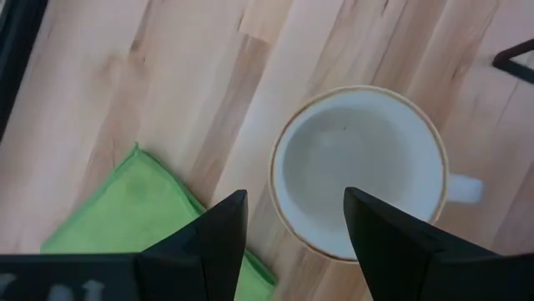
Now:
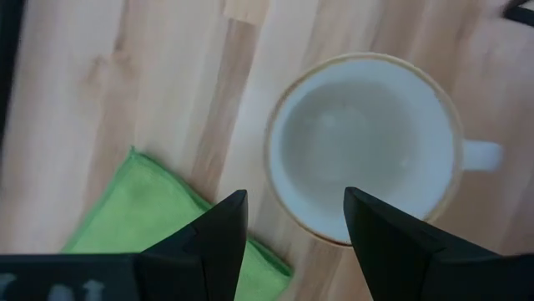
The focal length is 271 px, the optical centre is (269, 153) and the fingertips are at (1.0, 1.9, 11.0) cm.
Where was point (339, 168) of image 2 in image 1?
[334, 185]
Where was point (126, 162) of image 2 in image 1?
[128, 158]
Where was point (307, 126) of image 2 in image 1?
[309, 145]
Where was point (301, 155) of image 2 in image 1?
[299, 170]
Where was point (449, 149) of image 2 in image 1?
[438, 178]
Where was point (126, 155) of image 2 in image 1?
[129, 150]
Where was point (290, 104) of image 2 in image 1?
[298, 123]
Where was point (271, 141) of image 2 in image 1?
[277, 156]
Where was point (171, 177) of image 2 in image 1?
[170, 177]
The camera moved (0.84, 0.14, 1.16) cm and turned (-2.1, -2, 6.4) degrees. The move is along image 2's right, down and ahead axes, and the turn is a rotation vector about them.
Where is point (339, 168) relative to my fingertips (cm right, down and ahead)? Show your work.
In image 1: (334, 185)
Lens distortion: small
Without the rotation = (334, 185) rotated by (2.1, 2, -6.4) degrees = (346, 167)
Disparity in x = 346 − 339 = 7 px, too small to triangulate
Depth by eye ≈ 24.7 cm
Right of the camera = (x − centre x) × depth / focal length = (339 − 269) × 24.7 / 271 = 6.4 cm
Down from the camera = (y − centre y) × depth / focal length = (168 − 153) × 24.7 / 271 = 1.4 cm
Offset = (right, down, depth) − fingertips = (6.4, 1.4, 24.7) − (1.0, 1.9, 11.0) = (5.4, -0.5, 13.7) cm
Would closing now pinch that exact spot? no
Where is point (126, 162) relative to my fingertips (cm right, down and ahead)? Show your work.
In image 1: (128, 158)
Lens distortion: small
Without the rotation = (128, 158) rotated by (2.1, 2, -6.4) degrees = (141, 163)
Disparity in x = 141 − 126 = 15 px
Pixels from centre = 141 − 269 = -128 px
Depth = (focal length × move right − pixels from centre × move ahead) / disparity = (271 × 0.84 − (-128) × 1.16) / 15 = (227.64 − (-148.48)) / 15 = 376.12 / 15 = 25.1 cm
Right of the camera ≈ -13.4 cm
Down from the camera ≈ 0.9 cm
Offset = (right, down, depth) − fingertips = (-13.4, 0.9, 25.1) − (1.0, 1.9, 11.0) = (-14.4, -1.0, 14.1) cm
Would closing now pinch that exact spot? no
